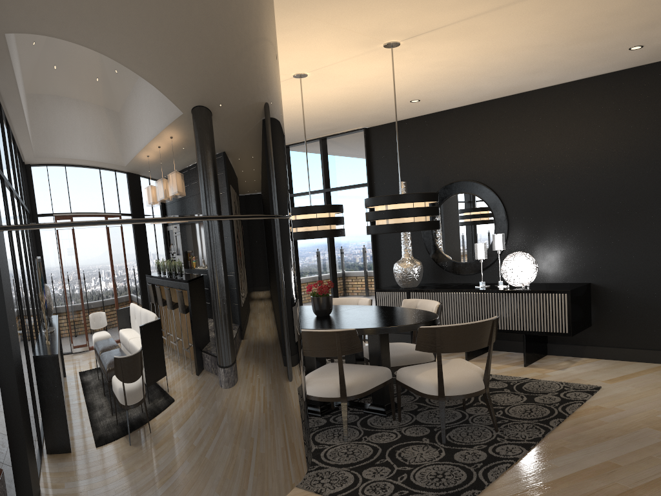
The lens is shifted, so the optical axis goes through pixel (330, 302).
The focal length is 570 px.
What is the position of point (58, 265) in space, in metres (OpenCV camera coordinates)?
(-0.42, -0.06, 0.88)

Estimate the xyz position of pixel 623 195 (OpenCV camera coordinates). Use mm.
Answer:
(2765, -1011, 5371)

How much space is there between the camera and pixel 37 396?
0.88m

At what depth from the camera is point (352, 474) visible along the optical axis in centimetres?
339

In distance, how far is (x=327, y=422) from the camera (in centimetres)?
437

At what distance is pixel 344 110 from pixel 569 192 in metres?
2.45

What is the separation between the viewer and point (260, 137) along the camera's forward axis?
45.4 inches

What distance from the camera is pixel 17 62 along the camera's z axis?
0.84 metres

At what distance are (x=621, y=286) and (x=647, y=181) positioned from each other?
0.99m

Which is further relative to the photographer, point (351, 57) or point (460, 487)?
point (351, 57)

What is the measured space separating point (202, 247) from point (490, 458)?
9.57ft

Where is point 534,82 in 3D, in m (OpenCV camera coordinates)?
(1.95, -2.11, 5.47)

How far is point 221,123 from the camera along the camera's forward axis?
1052 millimetres

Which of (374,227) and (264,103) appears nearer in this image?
(264,103)

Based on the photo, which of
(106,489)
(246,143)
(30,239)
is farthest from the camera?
(246,143)

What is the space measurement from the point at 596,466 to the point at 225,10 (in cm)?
318

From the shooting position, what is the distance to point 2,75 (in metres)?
0.83

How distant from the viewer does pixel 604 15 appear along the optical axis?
378 cm

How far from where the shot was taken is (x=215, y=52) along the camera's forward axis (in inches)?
40.9

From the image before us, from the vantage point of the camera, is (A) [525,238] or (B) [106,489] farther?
(A) [525,238]

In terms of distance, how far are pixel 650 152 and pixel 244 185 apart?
5233mm

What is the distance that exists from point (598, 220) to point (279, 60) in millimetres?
3419

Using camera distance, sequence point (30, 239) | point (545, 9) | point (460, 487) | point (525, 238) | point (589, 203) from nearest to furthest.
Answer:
point (30, 239) → point (460, 487) → point (545, 9) → point (589, 203) → point (525, 238)
